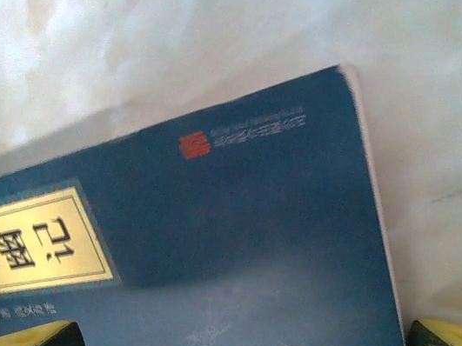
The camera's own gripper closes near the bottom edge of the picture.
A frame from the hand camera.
Figure out the three-component gripper-frame offset to the book at column 251, row 222. (Unit: m) No need to be exact. Format: JSON Positive means right and down and forward.
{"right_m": 0.00, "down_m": -0.03, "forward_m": 0.01}
